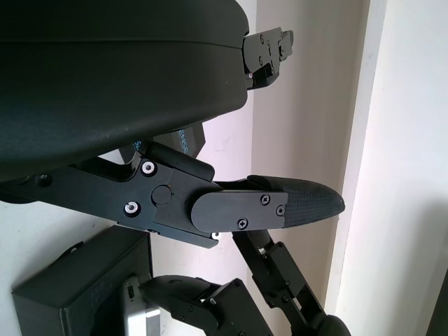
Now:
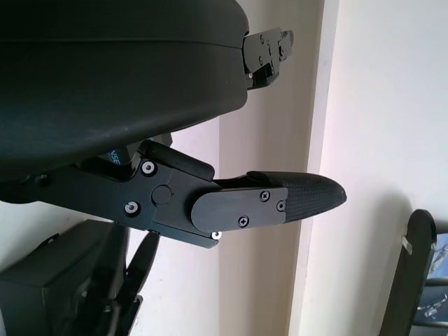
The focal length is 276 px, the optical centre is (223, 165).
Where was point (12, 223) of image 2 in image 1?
[33, 231]
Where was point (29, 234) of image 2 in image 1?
[51, 242]
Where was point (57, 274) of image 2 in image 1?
[79, 291]
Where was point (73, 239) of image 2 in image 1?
[98, 248]
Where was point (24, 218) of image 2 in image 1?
[47, 224]
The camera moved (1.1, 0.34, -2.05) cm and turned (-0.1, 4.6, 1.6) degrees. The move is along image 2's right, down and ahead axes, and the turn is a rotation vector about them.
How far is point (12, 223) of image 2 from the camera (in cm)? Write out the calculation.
Match in image 1: (33, 231)
Lens distortion: small
With the camera's turn undone = (33, 231) rotated by (0.1, -4.6, -1.6) degrees = (1, 240)
Parallax in y = 240 - 223 = 17 px
Pixels from centre = 240 - 165 = 75 px
Depth = (focal length · move down - pixels from centre · move ahead) / parallax = (276 · 0.34 - 75 · (-2.05)) / 17 = (93.84 - (-153.75)) / 17 = 247.59 / 17 = 14.6 cm
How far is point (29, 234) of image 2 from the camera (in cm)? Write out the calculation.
Match in image 1: (51, 242)
Lens distortion: small
With the camera's turn undone = (51, 242) rotated by (0.1, -4.6, -1.6) degrees = (21, 251)
Parallax in y = 251 - 234 = 17 px
Pixels from centre = 251 - 165 = 86 px
Depth = (focal length · move down - pixels from centre · move ahead) / parallax = (276 · 0.34 - 86 · (-2.05)) / 17 = (93.84 - (-176.3)) / 17 = 270.14 / 17 = 15.9 cm
